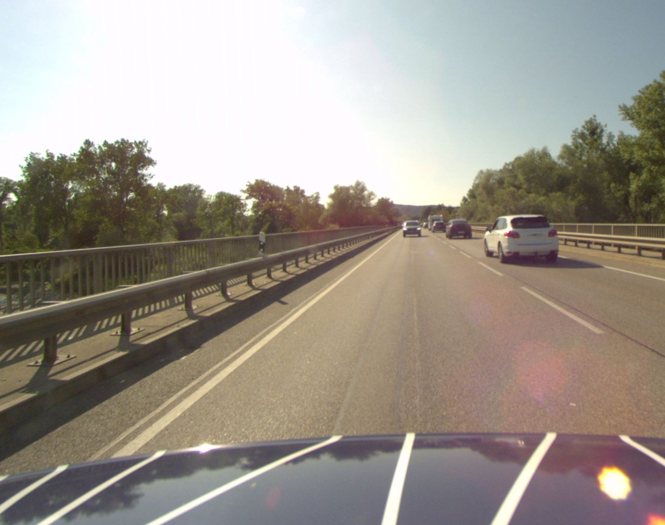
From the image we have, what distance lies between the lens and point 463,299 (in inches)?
336

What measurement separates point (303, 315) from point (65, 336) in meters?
3.85

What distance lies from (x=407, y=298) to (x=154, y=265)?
16.4 ft

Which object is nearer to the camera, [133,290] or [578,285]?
[133,290]

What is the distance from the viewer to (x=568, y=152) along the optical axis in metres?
57.2

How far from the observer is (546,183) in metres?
56.2

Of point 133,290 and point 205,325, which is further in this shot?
point 133,290

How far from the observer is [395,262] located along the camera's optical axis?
674 inches

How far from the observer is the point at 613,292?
317 inches

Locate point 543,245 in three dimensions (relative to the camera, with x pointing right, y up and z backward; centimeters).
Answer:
(662, 51, -1199)

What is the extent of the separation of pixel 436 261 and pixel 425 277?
4972 mm

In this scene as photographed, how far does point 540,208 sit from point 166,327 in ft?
149

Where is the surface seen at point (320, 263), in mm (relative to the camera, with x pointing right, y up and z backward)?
(-285, 3, -16314)

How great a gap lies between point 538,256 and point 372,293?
587 cm

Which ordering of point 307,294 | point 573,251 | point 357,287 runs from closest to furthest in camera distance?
point 307,294
point 357,287
point 573,251

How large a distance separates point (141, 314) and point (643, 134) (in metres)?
77.7

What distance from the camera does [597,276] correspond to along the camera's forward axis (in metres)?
10.3

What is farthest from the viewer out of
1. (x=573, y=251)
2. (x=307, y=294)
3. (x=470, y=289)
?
(x=573, y=251)

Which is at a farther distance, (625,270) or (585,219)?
(585,219)

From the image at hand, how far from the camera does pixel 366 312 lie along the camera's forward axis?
7871mm

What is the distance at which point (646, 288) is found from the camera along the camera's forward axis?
26.7ft

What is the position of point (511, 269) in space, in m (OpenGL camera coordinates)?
(5.88, -0.26, -12.84)

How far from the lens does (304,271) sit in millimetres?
13747
